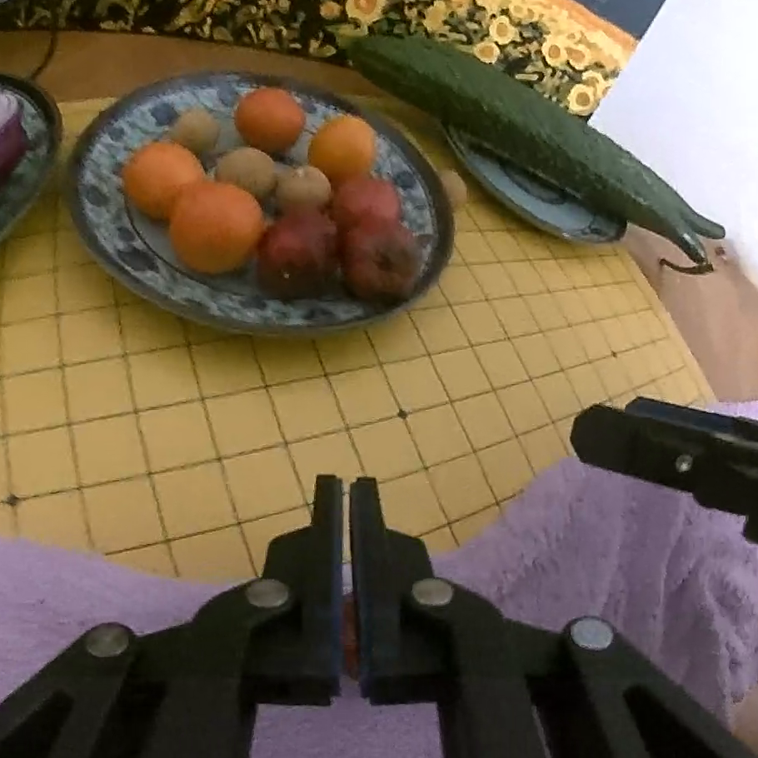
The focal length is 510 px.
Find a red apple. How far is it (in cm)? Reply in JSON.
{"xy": [380, 251], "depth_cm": 18.3}
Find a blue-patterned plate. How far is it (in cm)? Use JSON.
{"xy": [130, 243], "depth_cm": 18.7}
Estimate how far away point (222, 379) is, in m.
0.179
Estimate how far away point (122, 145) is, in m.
0.213
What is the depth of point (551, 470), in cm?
19.6
